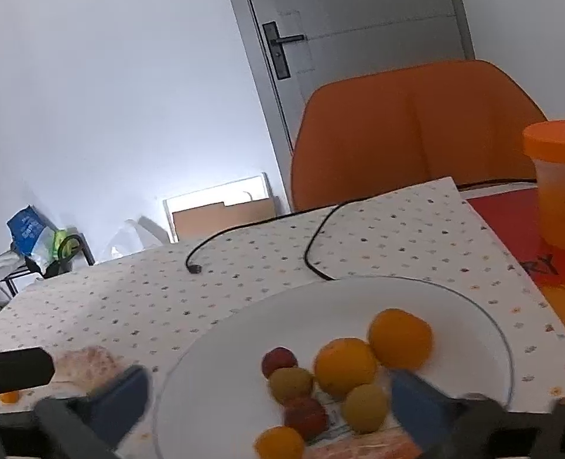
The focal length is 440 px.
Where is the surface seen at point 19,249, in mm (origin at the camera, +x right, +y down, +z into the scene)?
(-1241, 72, 1797)

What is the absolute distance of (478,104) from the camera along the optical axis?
706 millimetres

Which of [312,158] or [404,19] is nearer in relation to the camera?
[312,158]

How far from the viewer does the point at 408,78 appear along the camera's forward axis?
76.2 cm

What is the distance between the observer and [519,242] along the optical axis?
1.296ft

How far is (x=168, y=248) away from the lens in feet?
2.060

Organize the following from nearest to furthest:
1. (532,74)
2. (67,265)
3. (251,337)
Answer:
(251,337) → (532,74) → (67,265)

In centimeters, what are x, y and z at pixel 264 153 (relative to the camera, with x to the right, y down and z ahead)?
(-7.4, -31.9, 180.8)

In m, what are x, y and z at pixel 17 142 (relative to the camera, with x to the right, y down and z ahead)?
(-1.291, -0.456, 1.843)

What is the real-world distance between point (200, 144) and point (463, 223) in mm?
1506

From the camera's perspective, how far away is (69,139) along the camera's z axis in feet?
6.005

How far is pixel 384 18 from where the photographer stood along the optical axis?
5.128ft

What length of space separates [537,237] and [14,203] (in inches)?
89.63

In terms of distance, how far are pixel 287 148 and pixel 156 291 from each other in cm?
135.9

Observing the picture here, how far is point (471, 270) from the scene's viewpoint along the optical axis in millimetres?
360

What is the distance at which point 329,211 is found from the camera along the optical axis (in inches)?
23.18

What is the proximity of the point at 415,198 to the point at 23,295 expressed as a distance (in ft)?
2.037

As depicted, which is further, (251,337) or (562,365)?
(251,337)

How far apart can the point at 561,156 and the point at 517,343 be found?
6.82 inches

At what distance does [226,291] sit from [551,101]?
1.153 meters

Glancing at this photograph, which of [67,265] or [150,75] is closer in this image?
[150,75]

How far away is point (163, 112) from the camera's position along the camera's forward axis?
1770mm

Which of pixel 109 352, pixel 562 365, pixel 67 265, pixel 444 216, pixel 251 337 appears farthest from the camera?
pixel 67 265
